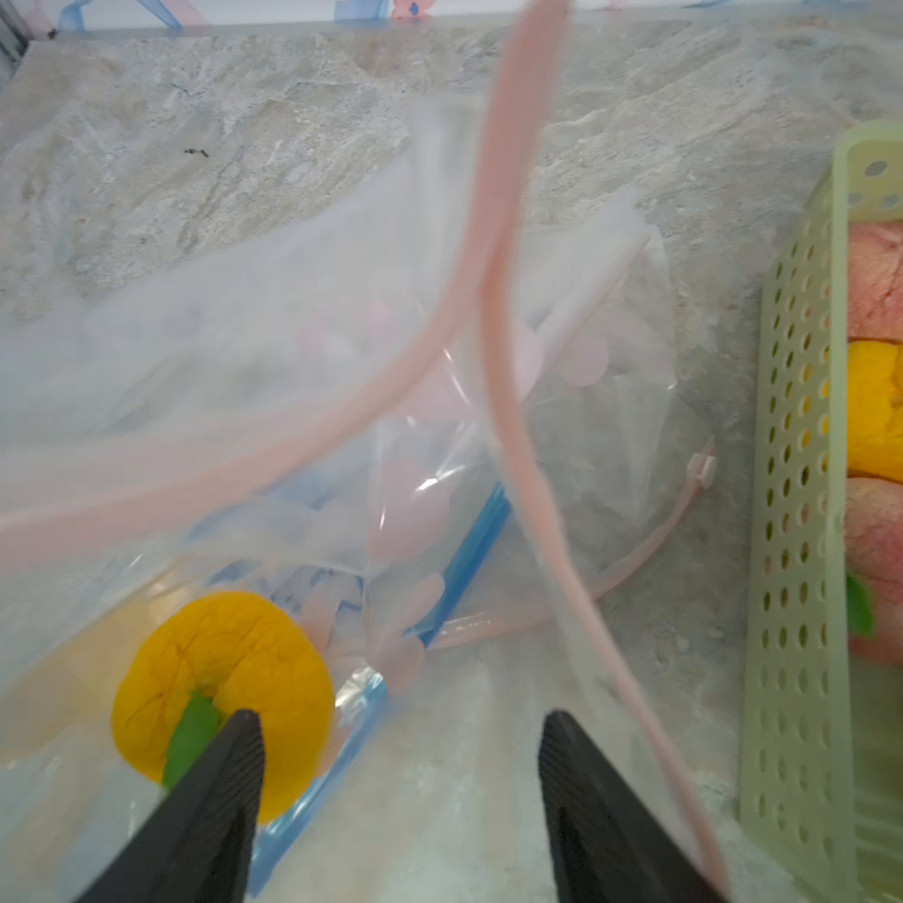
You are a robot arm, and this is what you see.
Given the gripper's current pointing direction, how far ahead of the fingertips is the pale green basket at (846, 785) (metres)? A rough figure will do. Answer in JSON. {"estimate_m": 0.04}
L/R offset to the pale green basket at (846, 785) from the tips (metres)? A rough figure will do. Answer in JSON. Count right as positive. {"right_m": 0.14}
